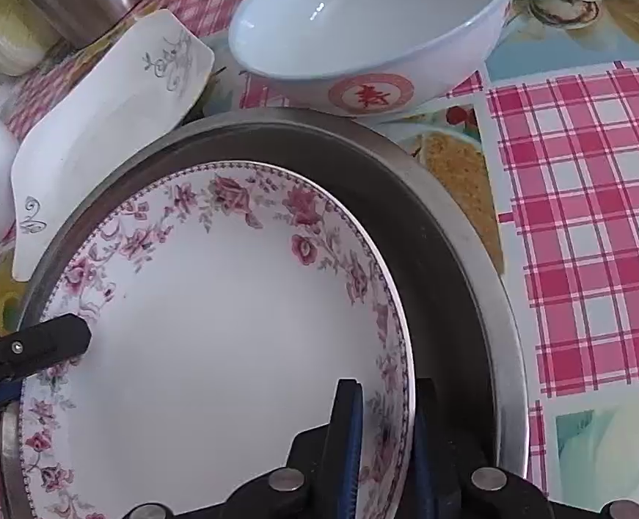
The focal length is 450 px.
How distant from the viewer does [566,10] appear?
170 millimetres

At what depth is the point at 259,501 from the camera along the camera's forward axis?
7.0cm

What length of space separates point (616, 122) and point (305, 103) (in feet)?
0.387

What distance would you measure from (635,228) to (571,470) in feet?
0.266

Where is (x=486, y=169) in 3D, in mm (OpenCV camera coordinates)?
(60, -34, 155)

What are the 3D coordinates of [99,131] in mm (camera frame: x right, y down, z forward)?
(-160, -91, 287)

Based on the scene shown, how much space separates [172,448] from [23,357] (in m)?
0.075

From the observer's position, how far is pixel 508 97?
16.4 centimetres

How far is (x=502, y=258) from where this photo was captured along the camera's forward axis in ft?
0.457

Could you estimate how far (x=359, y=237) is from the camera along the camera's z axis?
12.7cm

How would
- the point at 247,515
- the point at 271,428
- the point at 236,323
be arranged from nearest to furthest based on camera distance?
the point at 247,515 < the point at 271,428 < the point at 236,323

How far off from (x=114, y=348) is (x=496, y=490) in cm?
17.7

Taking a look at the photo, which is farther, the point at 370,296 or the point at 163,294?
the point at 163,294

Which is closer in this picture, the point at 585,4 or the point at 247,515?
the point at 247,515

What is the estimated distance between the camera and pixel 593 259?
0.411 feet

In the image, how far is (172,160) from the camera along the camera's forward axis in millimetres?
186

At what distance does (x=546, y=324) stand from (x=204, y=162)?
14.2cm

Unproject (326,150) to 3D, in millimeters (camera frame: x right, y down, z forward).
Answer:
(2, -36, 149)

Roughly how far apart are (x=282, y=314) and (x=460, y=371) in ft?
0.242

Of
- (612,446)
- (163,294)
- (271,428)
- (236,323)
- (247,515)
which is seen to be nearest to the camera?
(247,515)

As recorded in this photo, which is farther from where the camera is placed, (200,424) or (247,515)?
(200,424)

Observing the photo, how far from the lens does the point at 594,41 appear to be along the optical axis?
157mm

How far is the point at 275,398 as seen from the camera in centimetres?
15.1
